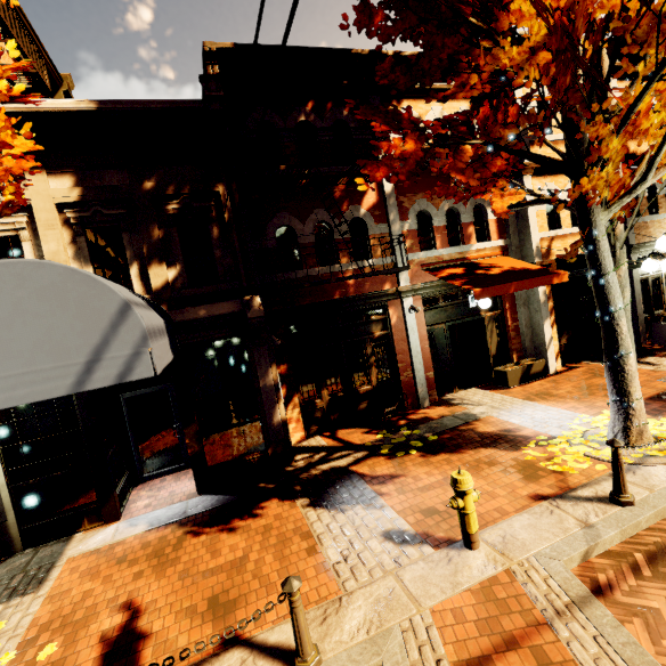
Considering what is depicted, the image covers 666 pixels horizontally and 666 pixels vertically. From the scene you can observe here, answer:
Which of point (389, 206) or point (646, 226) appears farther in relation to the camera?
point (646, 226)

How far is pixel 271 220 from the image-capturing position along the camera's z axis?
29.0ft

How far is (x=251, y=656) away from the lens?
12.1ft

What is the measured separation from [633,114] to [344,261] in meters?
6.06

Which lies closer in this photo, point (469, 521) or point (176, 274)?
point (469, 521)

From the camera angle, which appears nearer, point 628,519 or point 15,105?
point 628,519

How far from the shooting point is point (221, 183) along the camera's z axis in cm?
736

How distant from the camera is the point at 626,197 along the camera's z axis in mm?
5528

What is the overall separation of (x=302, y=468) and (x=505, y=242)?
883 cm

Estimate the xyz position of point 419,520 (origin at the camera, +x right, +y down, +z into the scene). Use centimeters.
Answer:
(126, 275, 540)

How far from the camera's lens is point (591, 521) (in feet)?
15.5

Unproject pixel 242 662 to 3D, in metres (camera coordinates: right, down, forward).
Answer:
(-0.90, 3.28, 3.66)

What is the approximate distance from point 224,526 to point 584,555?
5.14m

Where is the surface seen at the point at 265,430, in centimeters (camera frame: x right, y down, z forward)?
(-145, 208, 779)

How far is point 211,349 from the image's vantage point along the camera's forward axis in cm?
744

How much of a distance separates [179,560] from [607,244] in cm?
820

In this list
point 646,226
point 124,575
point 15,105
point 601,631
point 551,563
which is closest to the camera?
point 601,631

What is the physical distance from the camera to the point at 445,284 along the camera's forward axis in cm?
1049

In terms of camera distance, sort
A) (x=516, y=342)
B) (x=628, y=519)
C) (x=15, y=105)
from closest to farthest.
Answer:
(x=628, y=519)
(x=15, y=105)
(x=516, y=342)

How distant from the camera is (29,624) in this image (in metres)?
4.66

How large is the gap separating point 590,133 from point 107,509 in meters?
9.79

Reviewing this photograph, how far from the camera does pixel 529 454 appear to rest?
22.0 ft

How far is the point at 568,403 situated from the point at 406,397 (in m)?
3.75
